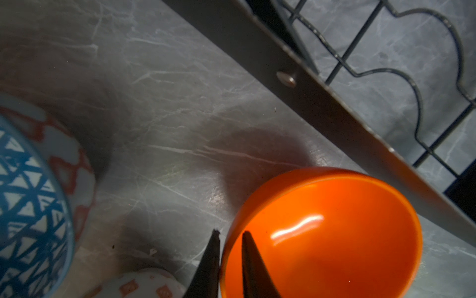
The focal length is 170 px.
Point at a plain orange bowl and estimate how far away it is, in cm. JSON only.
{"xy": [334, 228], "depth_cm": 12.7}
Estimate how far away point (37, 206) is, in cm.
11.6
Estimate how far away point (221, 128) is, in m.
0.124
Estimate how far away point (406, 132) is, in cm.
13.5
